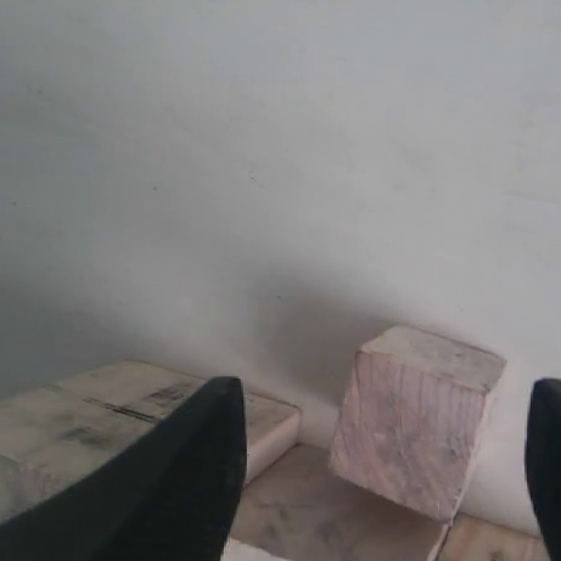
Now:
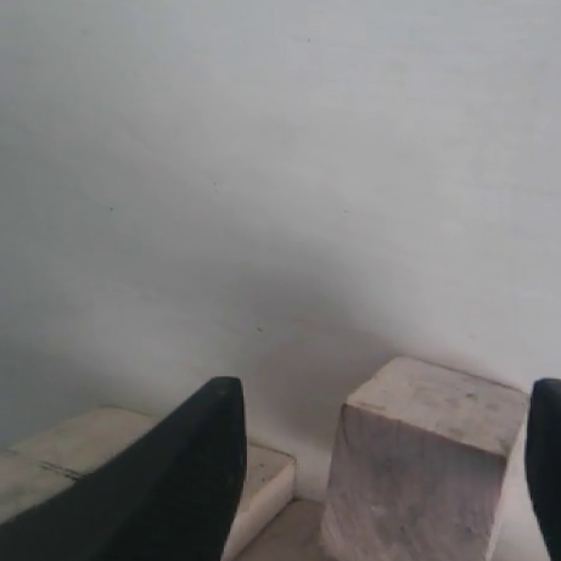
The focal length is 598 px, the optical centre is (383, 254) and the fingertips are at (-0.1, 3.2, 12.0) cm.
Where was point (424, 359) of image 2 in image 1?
[419, 328]
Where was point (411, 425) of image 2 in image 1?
[413, 368]
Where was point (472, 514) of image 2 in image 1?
[457, 439]
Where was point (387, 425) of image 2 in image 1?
[393, 368]
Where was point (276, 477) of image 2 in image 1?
[286, 421]
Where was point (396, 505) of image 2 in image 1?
[395, 433]
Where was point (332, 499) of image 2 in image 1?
[342, 428]
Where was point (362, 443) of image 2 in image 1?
[371, 383]
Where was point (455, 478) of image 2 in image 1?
[445, 411]
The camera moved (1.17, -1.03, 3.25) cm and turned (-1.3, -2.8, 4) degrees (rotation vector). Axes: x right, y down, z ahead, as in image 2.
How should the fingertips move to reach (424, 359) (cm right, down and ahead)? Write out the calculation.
Match in image 1: (419, 328)
Lens distortion: small
Corrected for the turn = (419, 328) rotated by (1.3, 2.8, -4) degrees = (453, 311)
Disparity in y = 311 - 359 = -48 px
Pixels from centre = 311 - 254 = 57 px
Depth = (focal length * move down - pixels from centre * move ahead) / disparity = (598 * (-1.03) - 57 * 3.25) / (-48) = (-615.94 - 185.25) / (-48) = -801.19 / (-48) = 16.7 cm
Right of the camera = (x - centre x) * depth / focal length = (424 - 383) * 16.7 / 598 = 1.1 cm
Down from the camera = (y - centre y) * depth / focal length = (359 - 254) * 16.7 / 598 = 2.9 cm
Offset = (right, down, depth) - fingertips = (1.1, 2.9, 16.7) - (-0.1, 3.2, 12.0) = (1.2, -0.3, 4.7) cm
Between the fingers? no
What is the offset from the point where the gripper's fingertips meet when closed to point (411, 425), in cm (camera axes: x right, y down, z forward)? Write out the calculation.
Match in image 1: (413, 368)
Lens distortion: small
Corrected for the turn = (413, 368) rotated by (1.3, 2.8, -4) degrees = (450, 351)
Disparity in y = 351 - 425 = -74 px
Pixels from centre = 351 - 254 = 97 px
Depth = (focal length * move down - pixels from centre * move ahead) / disparity = (598 * (-1.03) - 97 * 3.25) / (-74) = (-615.94 - 315.25) / (-74) = -931.19 / (-74) = 12.6 cm
Right of the camera = (x - centre x) * depth / focal length = (411 - 383) * 12.6 / 598 = 0.6 cm
Down from the camera = (y - centre y) * depth / focal length = (425 - 254) * 12.6 / 598 = 3.6 cm
Offset = (right, down, depth) - fingertips = (0.6, 3.6, 12.6) - (-0.1, 3.2, 12.0) = (0.7, 0.4, 0.6) cm
Between the fingers? yes
